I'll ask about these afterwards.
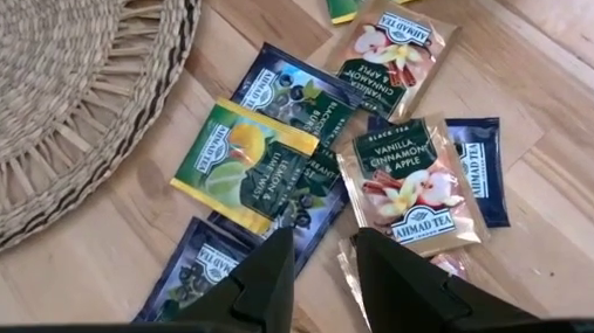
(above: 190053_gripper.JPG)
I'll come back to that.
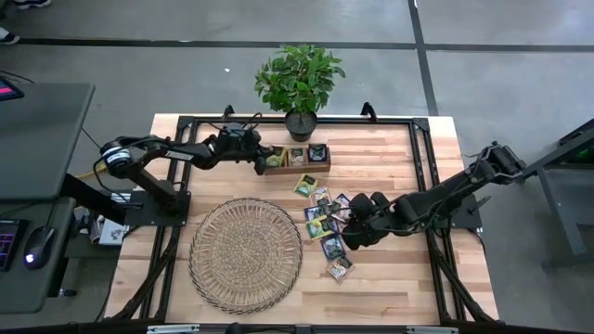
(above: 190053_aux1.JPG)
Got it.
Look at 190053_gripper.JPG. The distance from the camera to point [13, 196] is ten inches.
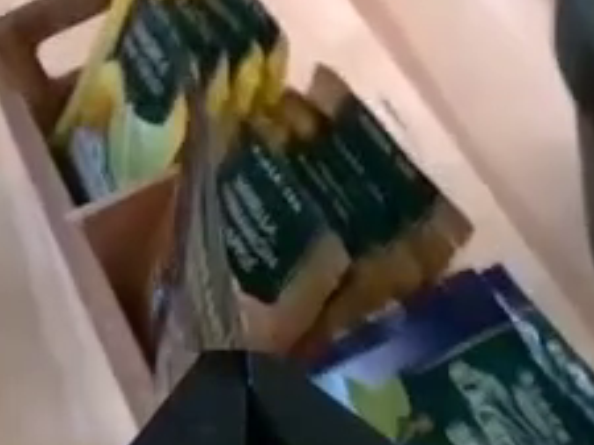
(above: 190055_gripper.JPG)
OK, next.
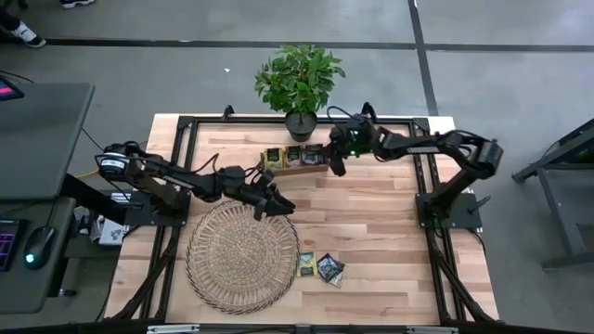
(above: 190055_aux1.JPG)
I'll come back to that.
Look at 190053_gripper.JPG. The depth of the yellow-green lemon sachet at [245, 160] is nine inches.
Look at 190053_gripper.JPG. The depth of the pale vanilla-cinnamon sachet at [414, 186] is eight inches.
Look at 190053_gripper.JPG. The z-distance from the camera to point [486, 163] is eight inches.
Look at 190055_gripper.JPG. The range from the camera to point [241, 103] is nine inches.
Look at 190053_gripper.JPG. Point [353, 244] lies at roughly eight inches from the camera.
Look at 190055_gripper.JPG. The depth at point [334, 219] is eight inches.
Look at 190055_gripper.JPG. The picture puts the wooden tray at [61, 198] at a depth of ten inches.
